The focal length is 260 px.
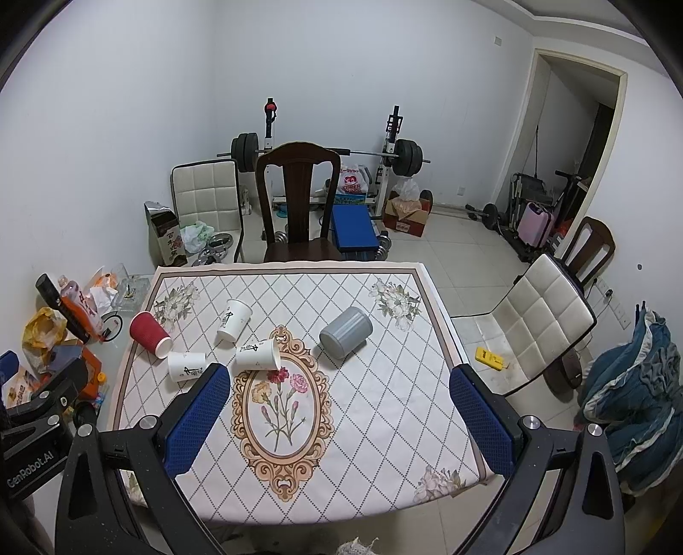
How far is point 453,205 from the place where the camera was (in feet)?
9.014

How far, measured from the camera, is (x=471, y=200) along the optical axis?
2.715 metres

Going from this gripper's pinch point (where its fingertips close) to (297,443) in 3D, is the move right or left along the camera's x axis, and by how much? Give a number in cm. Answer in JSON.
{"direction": "left", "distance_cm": 8.4}

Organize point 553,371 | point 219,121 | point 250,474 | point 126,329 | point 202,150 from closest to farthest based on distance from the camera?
point 250,474
point 126,329
point 553,371
point 202,150
point 219,121

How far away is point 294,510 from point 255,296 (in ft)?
1.814

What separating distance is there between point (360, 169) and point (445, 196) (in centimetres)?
113.6

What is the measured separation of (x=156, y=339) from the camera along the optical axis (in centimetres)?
51.2

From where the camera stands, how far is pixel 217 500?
34.6 cm

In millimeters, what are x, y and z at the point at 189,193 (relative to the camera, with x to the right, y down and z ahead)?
(-847, -551, 1254)

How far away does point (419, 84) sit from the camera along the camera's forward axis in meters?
1.711

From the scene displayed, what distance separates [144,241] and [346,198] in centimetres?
157.3

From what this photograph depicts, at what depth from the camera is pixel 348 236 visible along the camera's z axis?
180.5 cm

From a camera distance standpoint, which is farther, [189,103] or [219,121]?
[219,121]

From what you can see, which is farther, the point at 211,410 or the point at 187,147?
the point at 187,147

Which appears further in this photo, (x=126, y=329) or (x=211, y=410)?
(x=126, y=329)

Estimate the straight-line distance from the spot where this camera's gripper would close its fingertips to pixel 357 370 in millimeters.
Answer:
487

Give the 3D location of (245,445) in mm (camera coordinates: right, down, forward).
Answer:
(-189, 314, 442)

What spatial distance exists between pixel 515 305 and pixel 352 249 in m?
1.101

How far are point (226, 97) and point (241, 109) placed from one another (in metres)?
0.179

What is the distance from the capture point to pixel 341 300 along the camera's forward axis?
73.2 centimetres

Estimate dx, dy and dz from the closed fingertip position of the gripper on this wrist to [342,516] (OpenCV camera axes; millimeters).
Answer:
(7, 388, 230)

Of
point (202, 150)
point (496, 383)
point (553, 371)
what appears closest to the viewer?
point (496, 383)

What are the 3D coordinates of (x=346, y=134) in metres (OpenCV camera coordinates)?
(0.069, -1.381, 2.045)

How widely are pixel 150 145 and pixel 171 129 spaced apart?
10.42 inches

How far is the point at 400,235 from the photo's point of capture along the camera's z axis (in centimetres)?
230.8

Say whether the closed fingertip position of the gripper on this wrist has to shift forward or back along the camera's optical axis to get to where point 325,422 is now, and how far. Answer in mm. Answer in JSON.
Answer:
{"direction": "forward", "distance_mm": 368}

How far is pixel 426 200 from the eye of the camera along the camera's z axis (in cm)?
222.5
